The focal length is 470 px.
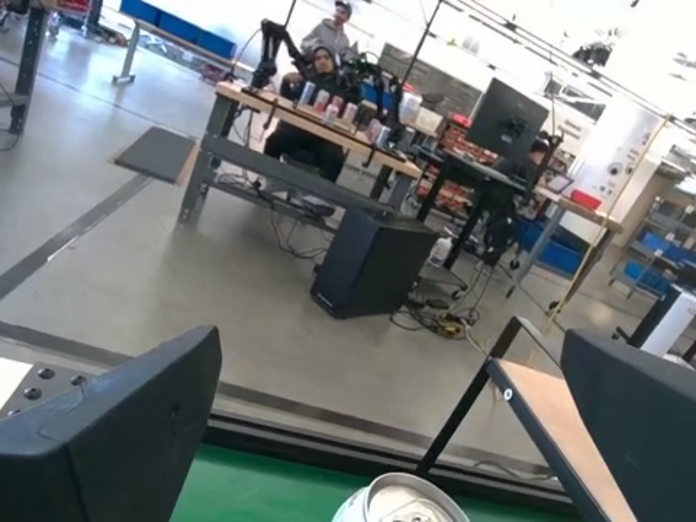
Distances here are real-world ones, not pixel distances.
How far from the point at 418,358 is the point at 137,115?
3361mm

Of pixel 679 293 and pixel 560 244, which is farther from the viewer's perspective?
pixel 560 244

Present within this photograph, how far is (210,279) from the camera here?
95.68 inches

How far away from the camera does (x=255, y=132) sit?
3.154 metres

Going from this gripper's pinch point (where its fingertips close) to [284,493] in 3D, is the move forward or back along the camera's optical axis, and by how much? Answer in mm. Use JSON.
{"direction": "forward", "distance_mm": 231}

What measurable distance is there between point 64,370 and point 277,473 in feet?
0.549

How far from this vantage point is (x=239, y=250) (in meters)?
2.878

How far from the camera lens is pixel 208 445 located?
0.348 meters

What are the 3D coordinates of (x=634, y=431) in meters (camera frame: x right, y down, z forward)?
(0.052, 0.031, 0.085)

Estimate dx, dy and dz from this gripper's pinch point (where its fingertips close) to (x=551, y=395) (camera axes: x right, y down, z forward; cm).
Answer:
(12.0, 6.6, 18.8)

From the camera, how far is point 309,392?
1925 mm

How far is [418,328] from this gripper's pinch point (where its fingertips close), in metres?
2.845

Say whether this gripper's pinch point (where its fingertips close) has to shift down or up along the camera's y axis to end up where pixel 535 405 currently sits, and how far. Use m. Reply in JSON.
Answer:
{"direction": "down", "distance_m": 0.066}

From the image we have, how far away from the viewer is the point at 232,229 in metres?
3.112

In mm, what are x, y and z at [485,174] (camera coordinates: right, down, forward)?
(909, -572, 3114)

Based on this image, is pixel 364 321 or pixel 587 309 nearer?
pixel 364 321

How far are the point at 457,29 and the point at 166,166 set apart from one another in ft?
9.934

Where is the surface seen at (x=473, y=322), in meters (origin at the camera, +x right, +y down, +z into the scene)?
(0.862, 0.425, 3.221)

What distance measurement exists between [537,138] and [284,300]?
7.139 ft

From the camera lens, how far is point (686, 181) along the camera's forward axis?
464.6 centimetres

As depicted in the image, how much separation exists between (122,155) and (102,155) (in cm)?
13.2

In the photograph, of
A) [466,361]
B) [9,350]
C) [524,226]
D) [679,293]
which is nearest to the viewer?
[9,350]

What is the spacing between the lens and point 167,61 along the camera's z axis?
15.746ft

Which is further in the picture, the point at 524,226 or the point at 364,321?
the point at 524,226

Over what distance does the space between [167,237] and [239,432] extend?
2.497 m

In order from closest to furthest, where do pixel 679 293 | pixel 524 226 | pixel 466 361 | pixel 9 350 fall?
pixel 9 350, pixel 679 293, pixel 466 361, pixel 524 226

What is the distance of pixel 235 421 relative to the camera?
35.4 cm
